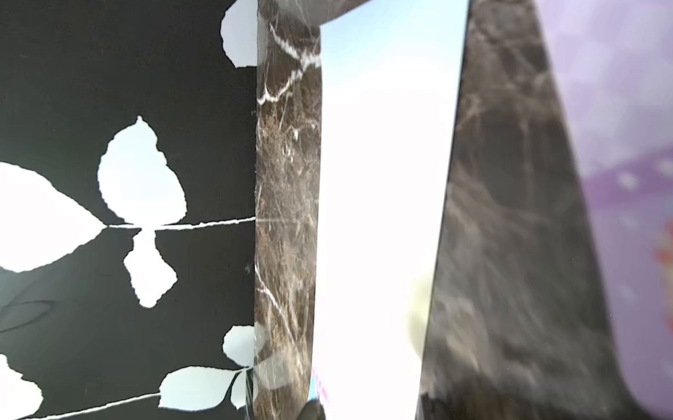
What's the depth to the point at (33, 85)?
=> 12.3 inches
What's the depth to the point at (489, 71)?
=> 2.9 inches
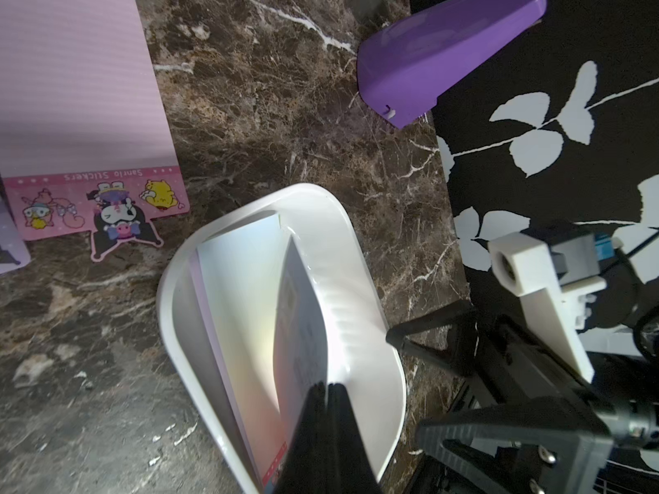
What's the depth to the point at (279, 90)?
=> 11.3 inches
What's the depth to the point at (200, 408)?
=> 5.9 inches
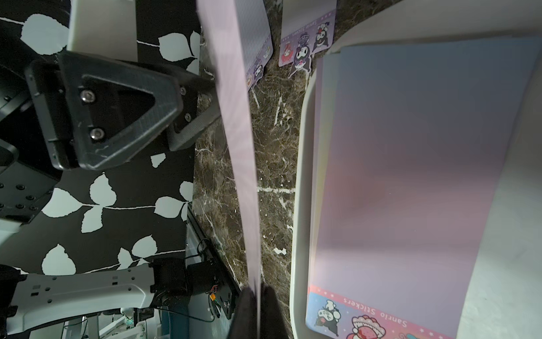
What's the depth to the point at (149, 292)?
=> 16.1 inches
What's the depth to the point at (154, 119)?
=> 4.5 inches
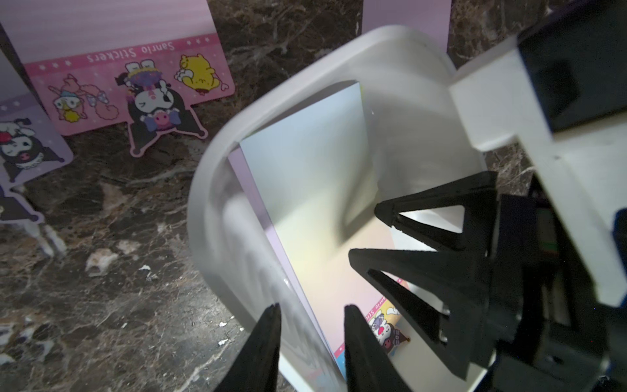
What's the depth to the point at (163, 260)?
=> 5.5 inches
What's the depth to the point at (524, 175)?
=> 11.1 inches
